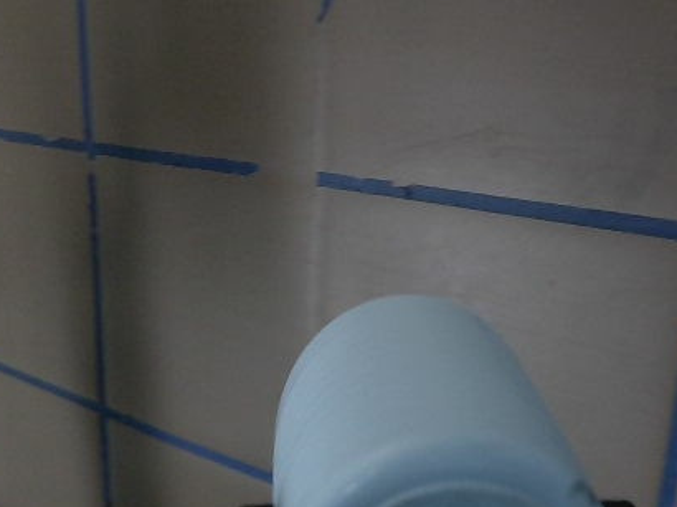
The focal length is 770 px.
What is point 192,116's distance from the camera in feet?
1.871

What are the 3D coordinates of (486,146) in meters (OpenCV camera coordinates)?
(0.085, -0.062, 0.438)

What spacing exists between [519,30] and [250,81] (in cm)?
19.8

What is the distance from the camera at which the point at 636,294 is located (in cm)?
40.3

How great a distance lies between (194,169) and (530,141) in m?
0.266

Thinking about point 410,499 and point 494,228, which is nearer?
point 410,499

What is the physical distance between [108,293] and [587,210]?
427 millimetres

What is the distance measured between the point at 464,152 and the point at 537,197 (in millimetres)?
51

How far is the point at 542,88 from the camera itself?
41.2 centimetres

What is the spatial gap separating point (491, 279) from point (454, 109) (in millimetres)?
102

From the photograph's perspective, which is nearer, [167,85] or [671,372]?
[671,372]

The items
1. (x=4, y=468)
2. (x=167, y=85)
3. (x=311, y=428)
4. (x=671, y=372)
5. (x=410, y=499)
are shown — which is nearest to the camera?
(x=410, y=499)

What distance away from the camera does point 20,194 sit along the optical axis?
0.719m

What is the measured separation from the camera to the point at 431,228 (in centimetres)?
47.0

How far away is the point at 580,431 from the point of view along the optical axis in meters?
0.438

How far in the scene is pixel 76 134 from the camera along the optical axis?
0.654 meters

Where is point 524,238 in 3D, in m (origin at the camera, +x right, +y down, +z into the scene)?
(0.106, -0.009, 0.435)

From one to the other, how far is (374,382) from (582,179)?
0.290 meters

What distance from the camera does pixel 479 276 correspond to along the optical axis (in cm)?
45.7

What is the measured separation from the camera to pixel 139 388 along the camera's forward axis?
67.4cm

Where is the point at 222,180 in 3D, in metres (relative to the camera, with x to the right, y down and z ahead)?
(-0.085, -0.053, 0.567)

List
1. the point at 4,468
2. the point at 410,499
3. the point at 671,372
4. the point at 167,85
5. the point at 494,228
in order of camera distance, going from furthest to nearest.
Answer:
1. the point at 4,468
2. the point at 167,85
3. the point at 494,228
4. the point at 671,372
5. the point at 410,499

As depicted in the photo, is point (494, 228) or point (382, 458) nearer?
point (382, 458)
